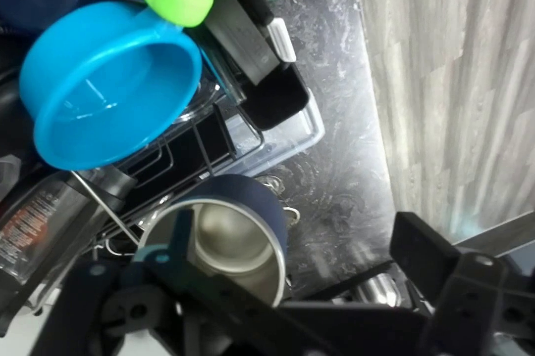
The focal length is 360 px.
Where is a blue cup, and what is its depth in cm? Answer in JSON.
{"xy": [111, 73], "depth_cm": 25.8}
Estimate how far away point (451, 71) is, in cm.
206.9
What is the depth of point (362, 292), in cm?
153.0
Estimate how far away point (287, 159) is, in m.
0.682
